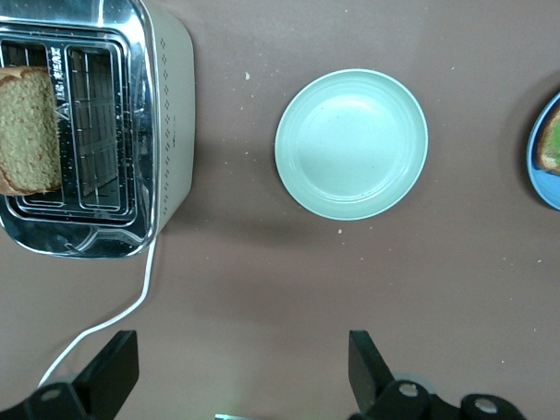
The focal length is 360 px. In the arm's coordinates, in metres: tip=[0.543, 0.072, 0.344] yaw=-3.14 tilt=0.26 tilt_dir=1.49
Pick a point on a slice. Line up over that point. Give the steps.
Slice: at (12, 122)
Going straight down, the gripper lands at: (265, 159)
Error right in the image ≈ -0.194 m
Error up in the image ≈ 0.081 m
Image right, in the arm's axes = (cos(yaw), sin(yaw)) = (cos(-3.14), sin(-3.14)) = (-1.000, -0.002)
Image up, in the arm's axes = (-sin(yaw), cos(yaw)) = (0.002, -1.000)
Move = error right * image right + error up * image up = -0.194 * (-1.000, -0.002) + 0.081 * (0.002, -1.000) = (0.194, -0.081) m
Target = tip + move = (0.543, 0.072) + (0.194, -0.081) = (0.737, -0.009) m
Length of the move = sqrt(0.194^2 + (-0.081)^2) = 0.210 m
Already lined up (within 0.02 m)? 0.210 >= 0.02, so no
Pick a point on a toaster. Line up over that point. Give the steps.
Toaster: at (115, 53)
Going straight down, the gripper lands at: (265, 159)
Error right in the image ≈ -0.114 m
Error up in the image ≈ 0.131 m
Image right, in the arm's axes = (cos(yaw), sin(yaw)) = (cos(-3.14), sin(-3.14)) = (-1.000, -0.002)
Image up, in the arm's axes = (-sin(yaw), cos(yaw)) = (0.002, -1.000)
Move = error right * image right + error up * image up = -0.114 * (-1.000, -0.002) + 0.131 * (0.002, -1.000) = (0.114, -0.131) m
Target = tip + move = (0.543, 0.072) + (0.114, -0.131) = (0.657, -0.059) m
Length of the move = sqrt(0.114^2 + (-0.131)^2) = 0.174 m
Already lined up (within 0.02 m)? 0.174 >= 0.02, so no
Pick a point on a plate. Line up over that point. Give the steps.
Plate: at (351, 143)
Going straight down, the gripper lands at: (265, 159)
Error right in the image ≈ 0.117 m
Error up in the image ≈ 0.022 m
Image right, in the arm's axes = (cos(yaw), sin(yaw)) = (cos(-3.14), sin(-3.14)) = (-1.000, -0.002)
Image up, in the arm's axes = (-sin(yaw), cos(yaw)) = (0.002, -1.000)
Move = error right * image right + error up * image up = 0.117 * (-1.000, -0.002) + 0.022 * (0.002, -1.000) = (-0.117, -0.022) m
Target = tip + move = (0.543, 0.072) + (-0.117, -0.022) = (0.426, 0.050) m
Length of the move = sqrt((-0.117)^2 + (-0.022)^2) = 0.119 m
Already lined up (within 0.02 m)? 0.119 >= 0.02, so no
